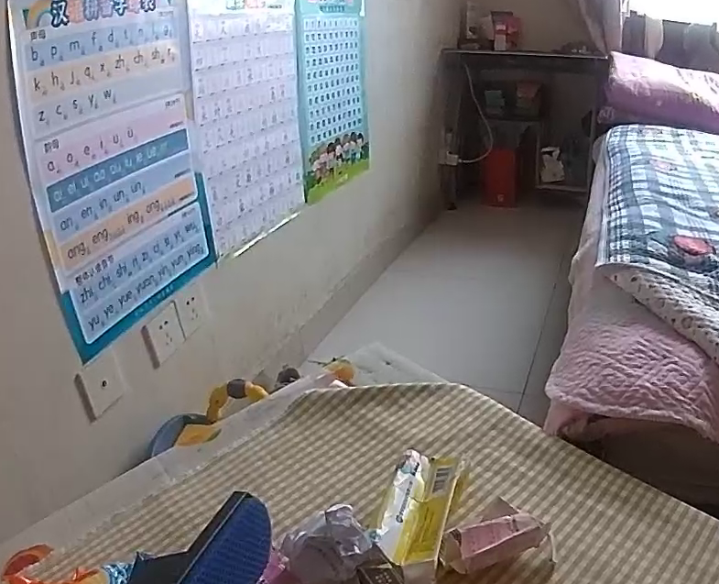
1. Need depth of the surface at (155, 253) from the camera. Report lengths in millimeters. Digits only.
990
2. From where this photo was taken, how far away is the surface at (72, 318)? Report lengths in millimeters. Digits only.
823
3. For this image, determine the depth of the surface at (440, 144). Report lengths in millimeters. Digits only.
2420
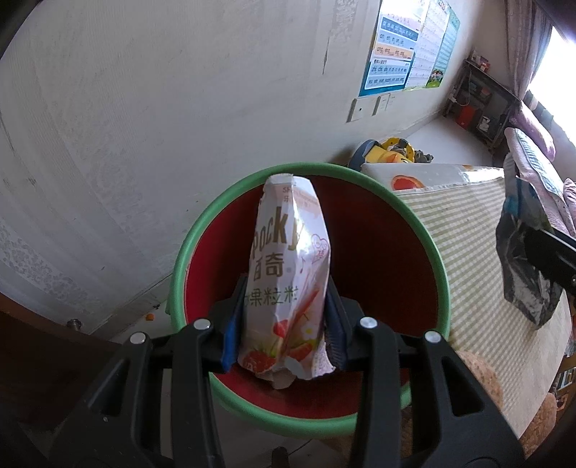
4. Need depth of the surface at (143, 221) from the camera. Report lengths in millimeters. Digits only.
366
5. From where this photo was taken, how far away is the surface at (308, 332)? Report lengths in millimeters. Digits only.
89
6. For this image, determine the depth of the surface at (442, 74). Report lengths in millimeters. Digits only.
965
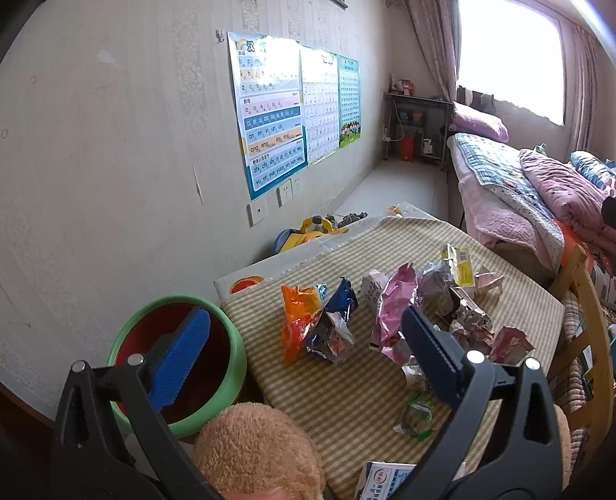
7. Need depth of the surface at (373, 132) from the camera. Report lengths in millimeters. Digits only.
1863
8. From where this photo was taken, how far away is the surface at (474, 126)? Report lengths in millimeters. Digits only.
1561
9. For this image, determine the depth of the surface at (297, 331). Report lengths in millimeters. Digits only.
264
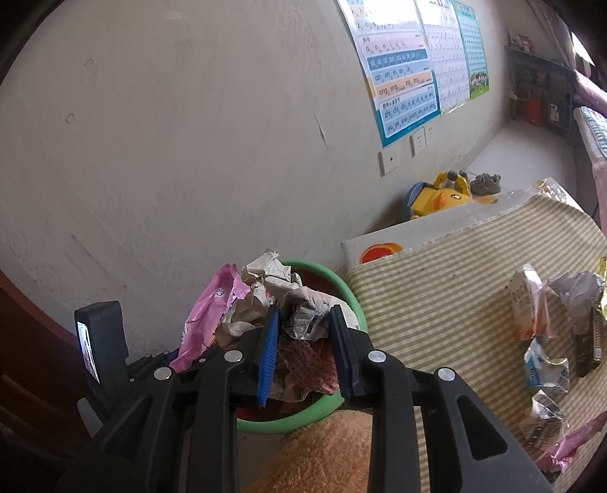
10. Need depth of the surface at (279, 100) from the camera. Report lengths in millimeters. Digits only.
408
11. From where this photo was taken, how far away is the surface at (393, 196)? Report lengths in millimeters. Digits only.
772
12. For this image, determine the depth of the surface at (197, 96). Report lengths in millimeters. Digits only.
321
